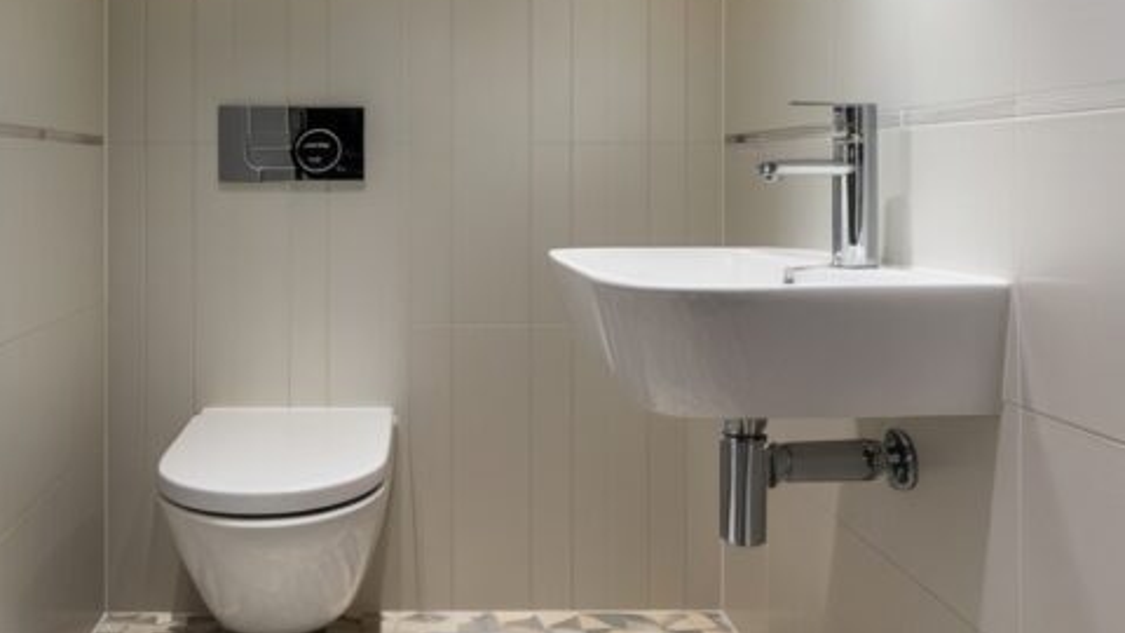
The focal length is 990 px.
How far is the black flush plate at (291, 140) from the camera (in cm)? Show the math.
Edge pixels: (217, 145), (365, 145)
Physical size: about 33.5 cm
Apparent size = 365 - 217 = 148 px
Distance from the camera = focal length * physical size / apparent size = 990 * 33.5 / 148 = 224.1 cm
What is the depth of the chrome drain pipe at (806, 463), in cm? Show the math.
Edge pixels: (718, 482), (917, 482)
Physical size: about 29.0 cm
Apparent size = 917 - 718 = 199 px
Distance from the camera = focal length * physical size / apparent size = 990 * 29.0 / 199 = 144.3 cm
